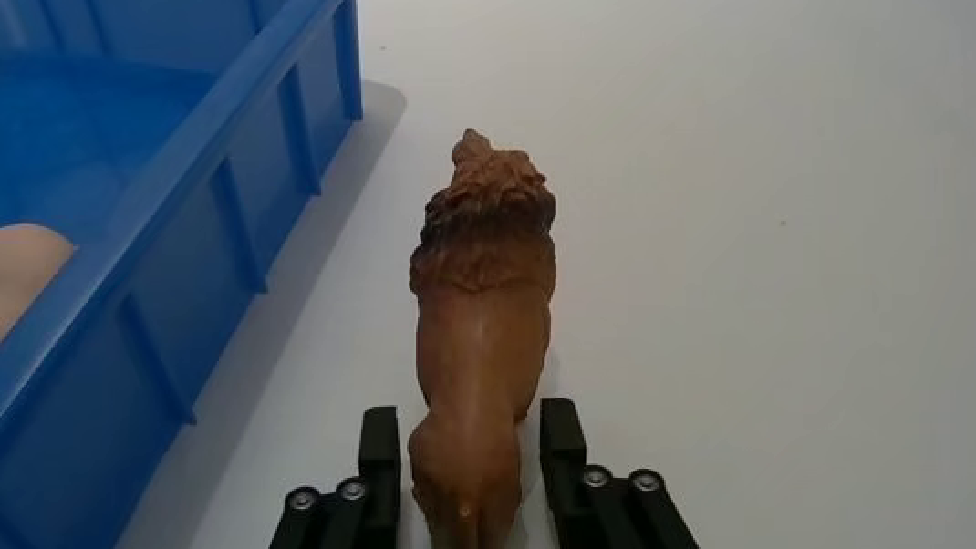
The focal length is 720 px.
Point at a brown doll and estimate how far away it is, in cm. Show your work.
Position in the image: (478, 316)
Edge pixels: (416, 352), (546, 352)
Size in the image = 546 - 416 = 130 px
Actual size: about 3.0 cm
Depth = focal length * actual size / size in the image = 720 * 3.0 / 130 = 16.6 cm
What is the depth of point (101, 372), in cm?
14.6
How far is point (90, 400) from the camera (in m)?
0.145
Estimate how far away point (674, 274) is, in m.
0.236
